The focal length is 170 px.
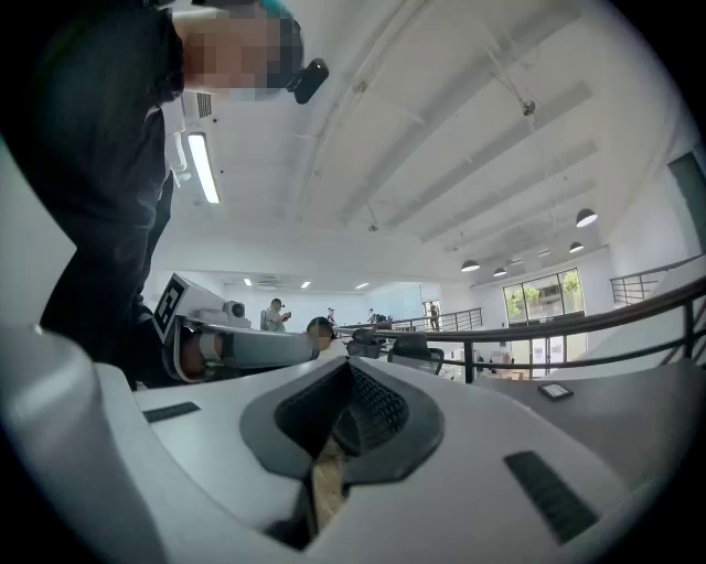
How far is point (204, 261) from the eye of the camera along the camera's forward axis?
2576 mm

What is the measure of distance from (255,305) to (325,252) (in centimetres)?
420.7

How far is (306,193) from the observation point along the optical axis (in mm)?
2739

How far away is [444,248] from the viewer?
5353 millimetres

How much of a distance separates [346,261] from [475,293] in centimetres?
557.9

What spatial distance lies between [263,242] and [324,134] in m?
2.381

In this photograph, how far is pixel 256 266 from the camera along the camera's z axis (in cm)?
300.8

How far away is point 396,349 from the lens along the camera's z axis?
1.366 m

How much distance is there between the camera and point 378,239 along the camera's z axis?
14.643 feet

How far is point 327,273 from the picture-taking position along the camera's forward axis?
12.091 feet

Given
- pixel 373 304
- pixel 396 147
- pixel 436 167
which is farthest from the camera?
pixel 373 304

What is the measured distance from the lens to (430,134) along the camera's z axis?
1797 millimetres

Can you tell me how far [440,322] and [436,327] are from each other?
0.256 meters

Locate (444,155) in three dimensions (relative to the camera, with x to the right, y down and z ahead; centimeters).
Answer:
(165.1, -220.5, 235.8)

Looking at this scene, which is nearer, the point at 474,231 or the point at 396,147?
the point at 396,147

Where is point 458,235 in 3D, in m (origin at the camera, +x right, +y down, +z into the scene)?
(3.298, -1.348, 4.563)

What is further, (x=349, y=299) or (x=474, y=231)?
(x=349, y=299)

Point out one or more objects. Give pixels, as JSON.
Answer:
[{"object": "phone", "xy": [556, 391]}]
